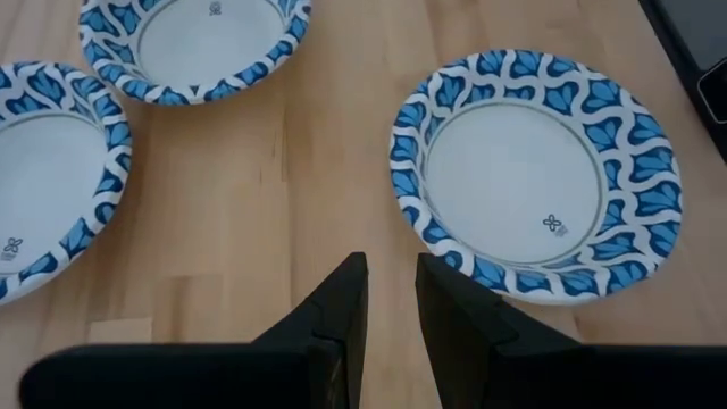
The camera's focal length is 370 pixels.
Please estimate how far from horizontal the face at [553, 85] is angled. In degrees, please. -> 63
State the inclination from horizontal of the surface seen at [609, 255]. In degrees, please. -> 60
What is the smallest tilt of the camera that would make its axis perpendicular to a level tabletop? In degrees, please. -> 23
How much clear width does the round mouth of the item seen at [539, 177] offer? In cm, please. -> 16.7
